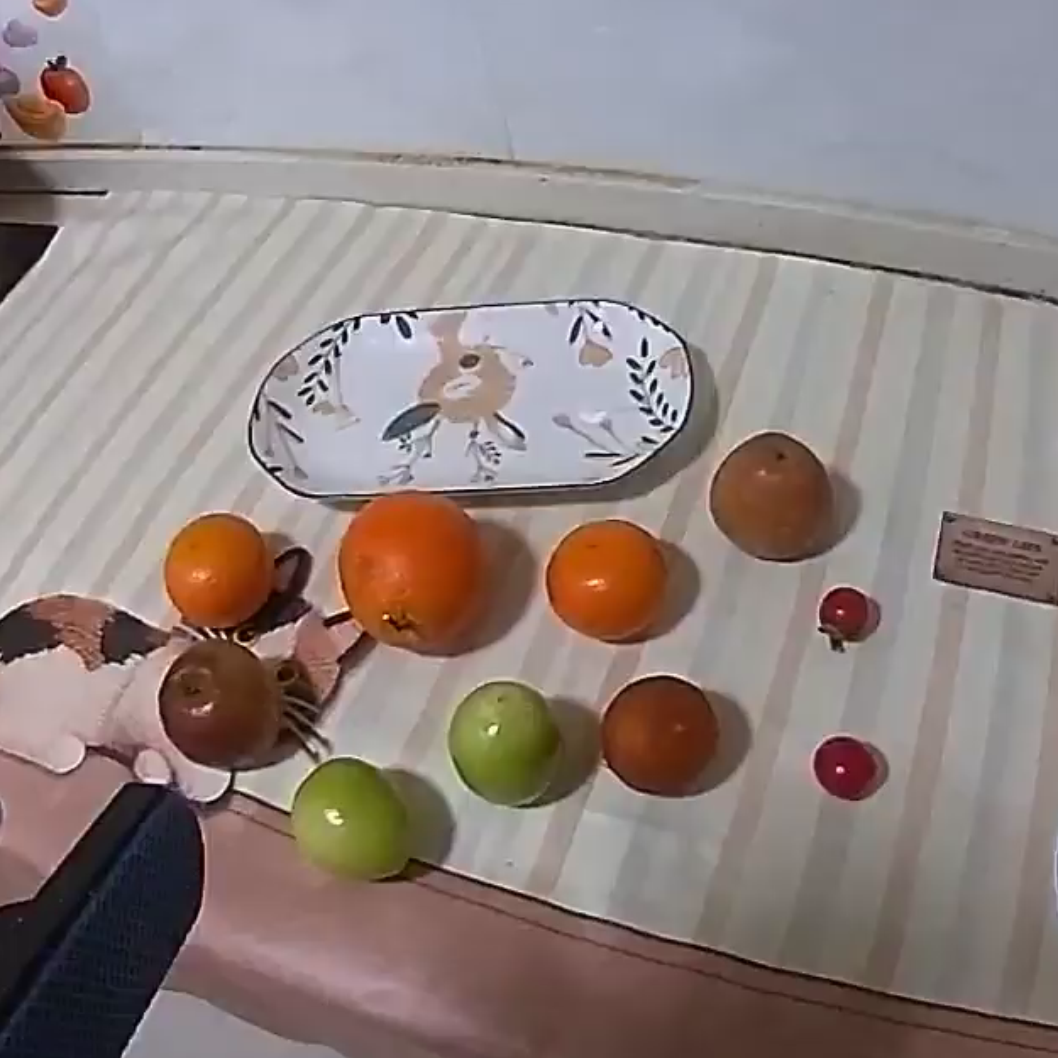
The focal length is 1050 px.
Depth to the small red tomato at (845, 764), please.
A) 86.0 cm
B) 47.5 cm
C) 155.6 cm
B
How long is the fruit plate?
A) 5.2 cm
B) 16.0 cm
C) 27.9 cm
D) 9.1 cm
C
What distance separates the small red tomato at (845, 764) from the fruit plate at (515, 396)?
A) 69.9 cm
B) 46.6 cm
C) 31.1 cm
C
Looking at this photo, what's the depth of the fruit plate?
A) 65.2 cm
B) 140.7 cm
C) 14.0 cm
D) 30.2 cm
A
